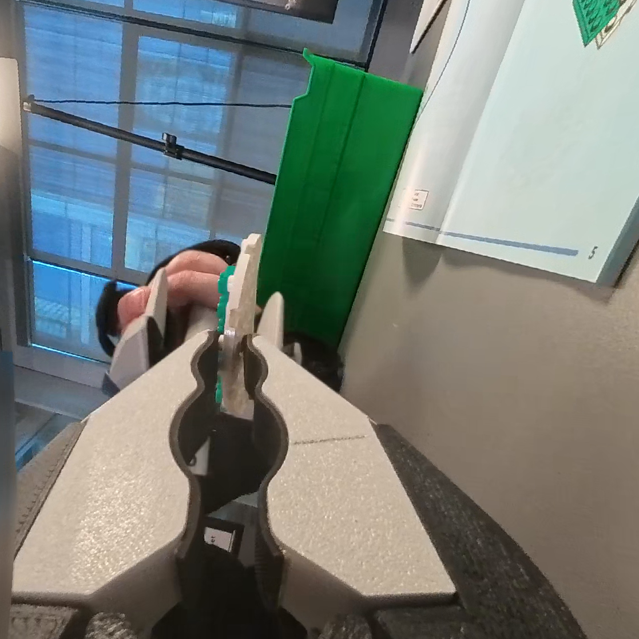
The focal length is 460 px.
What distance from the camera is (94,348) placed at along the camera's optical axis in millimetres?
3448

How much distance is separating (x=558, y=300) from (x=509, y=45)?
136 mm

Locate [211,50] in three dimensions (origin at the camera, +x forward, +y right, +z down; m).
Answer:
(2.746, -0.660, -1.490)

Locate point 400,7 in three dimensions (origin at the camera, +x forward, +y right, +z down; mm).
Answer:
(2699, 340, -1550)

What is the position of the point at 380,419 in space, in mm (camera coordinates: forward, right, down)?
(243, 27, 54)

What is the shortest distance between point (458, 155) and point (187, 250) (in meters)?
0.157

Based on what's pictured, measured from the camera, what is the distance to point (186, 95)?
2.809 meters

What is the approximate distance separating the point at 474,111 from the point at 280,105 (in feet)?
8.998

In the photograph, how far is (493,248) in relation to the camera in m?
0.162

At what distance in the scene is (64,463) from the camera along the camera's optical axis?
0.248 feet

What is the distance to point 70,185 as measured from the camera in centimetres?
294.8

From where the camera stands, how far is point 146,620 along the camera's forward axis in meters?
0.062

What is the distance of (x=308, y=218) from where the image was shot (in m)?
0.460

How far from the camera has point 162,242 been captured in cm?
308.4

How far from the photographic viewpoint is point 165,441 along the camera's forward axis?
3.32 inches
